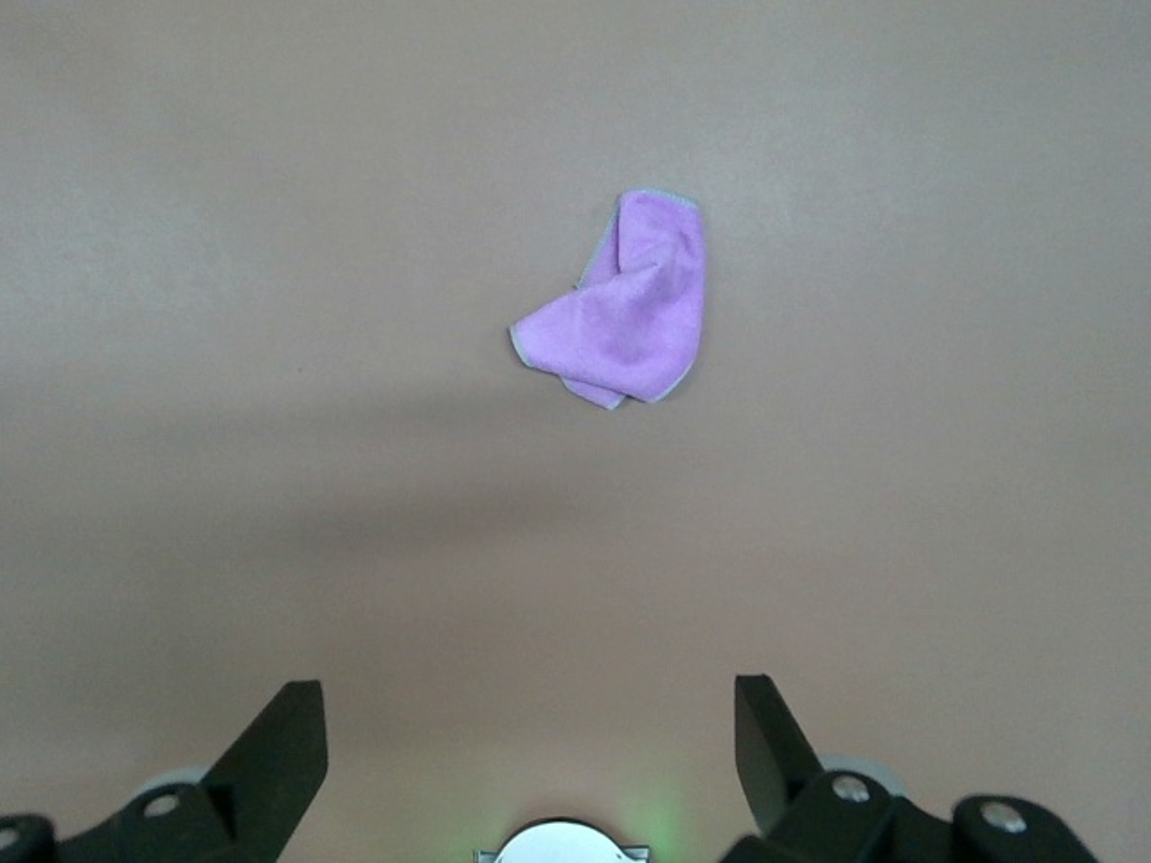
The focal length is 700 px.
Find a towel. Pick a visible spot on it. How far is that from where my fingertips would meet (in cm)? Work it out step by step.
Where the fingertips would meet: pixel (534, 687), depth ≈ 16.4 cm
Towel: pixel (621, 306), depth ≈ 58.8 cm
Ahead = object depth - fingertip depth = 58.8 - 16.4 = 42.4 cm
Right of the fingertips ≈ 4.6 cm
Down from the fingertips ≈ -16.8 cm
Straight-line distance = √(ahead² + right² + down²) = √(42.4² + 4.6² + (-16.8)²) = 45.8 cm
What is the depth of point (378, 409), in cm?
64.3
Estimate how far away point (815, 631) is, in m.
0.68
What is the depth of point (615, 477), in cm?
65.2
